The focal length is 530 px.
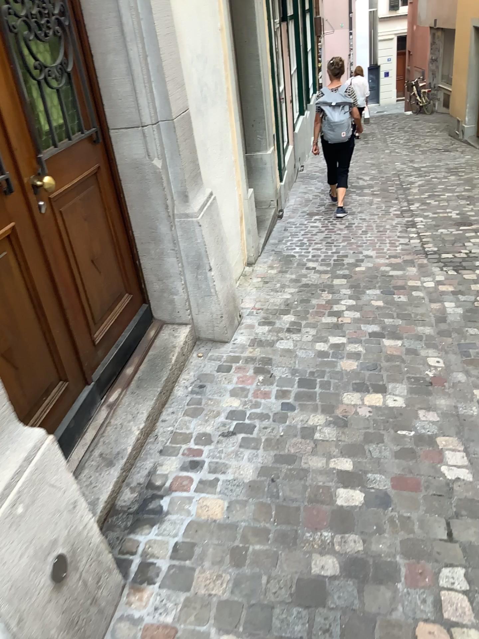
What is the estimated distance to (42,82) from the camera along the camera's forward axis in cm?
207

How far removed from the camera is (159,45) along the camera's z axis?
247cm

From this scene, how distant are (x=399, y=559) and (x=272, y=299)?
87.2 inches

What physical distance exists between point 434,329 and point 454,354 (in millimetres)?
319

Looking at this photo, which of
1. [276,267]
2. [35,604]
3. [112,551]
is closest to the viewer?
[35,604]

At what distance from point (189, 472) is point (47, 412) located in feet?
2.02

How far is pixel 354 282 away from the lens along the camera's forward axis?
13.0ft

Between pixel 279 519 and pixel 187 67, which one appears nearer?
pixel 279 519

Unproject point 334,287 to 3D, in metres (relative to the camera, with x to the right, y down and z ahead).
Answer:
(0.70, -0.19, 3.89)

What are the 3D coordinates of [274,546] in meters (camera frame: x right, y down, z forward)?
(0.12, 0.79, 1.80)

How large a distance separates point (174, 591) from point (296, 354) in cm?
154

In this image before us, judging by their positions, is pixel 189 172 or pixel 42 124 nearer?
pixel 42 124

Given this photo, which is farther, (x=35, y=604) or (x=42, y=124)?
(x=42, y=124)

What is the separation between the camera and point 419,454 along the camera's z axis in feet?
7.09

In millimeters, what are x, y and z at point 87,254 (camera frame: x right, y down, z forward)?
(-686, -263, 2410)

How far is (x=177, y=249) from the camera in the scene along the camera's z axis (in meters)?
2.91

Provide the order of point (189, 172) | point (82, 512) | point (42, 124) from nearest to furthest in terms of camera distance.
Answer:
point (82, 512), point (42, 124), point (189, 172)

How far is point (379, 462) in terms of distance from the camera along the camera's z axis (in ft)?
7.02

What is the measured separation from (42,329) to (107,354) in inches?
22.7

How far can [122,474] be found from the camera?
7.05 feet

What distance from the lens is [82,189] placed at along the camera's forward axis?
2348 mm

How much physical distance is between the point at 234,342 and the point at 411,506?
1.47 meters

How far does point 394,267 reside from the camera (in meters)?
4.23
